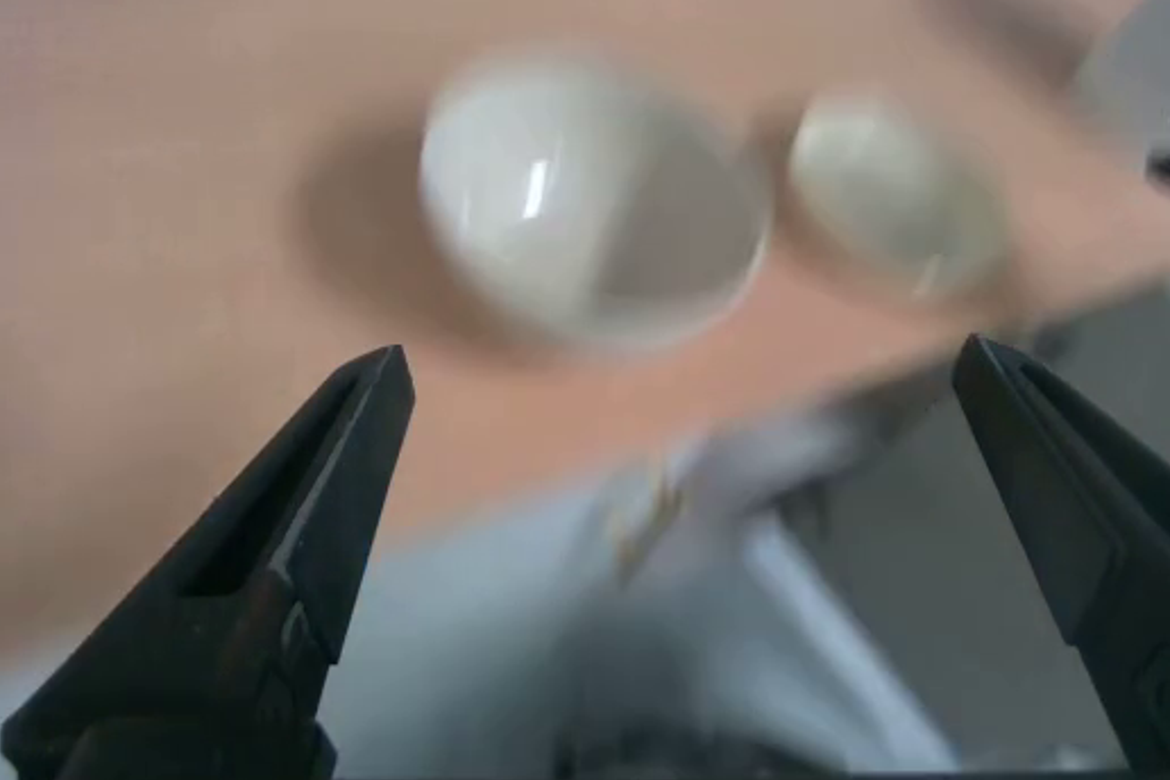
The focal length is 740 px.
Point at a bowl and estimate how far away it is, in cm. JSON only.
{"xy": [894, 196], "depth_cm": 42.1}
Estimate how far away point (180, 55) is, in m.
0.310
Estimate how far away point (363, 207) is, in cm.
30.0
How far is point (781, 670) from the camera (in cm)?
108.3
